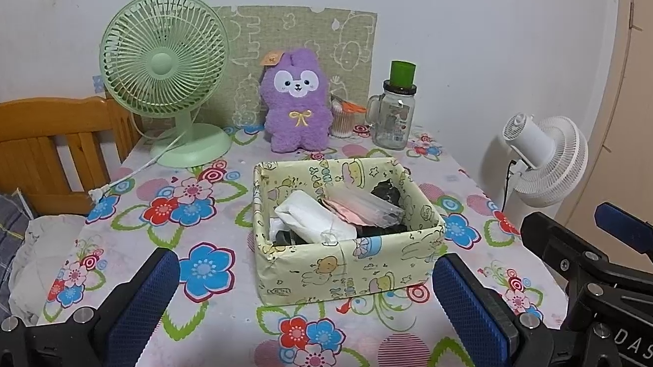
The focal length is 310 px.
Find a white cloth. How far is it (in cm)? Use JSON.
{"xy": [50, 236], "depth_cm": 45.0}
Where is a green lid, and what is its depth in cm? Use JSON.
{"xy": [401, 75], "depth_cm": 57.5}
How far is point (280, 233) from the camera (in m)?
0.330
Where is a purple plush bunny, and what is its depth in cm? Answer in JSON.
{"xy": [293, 88], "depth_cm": 59.2}
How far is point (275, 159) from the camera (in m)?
0.591
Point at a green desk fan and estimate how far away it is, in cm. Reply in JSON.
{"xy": [164, 52], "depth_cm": 39.8}
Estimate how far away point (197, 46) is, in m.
0.419
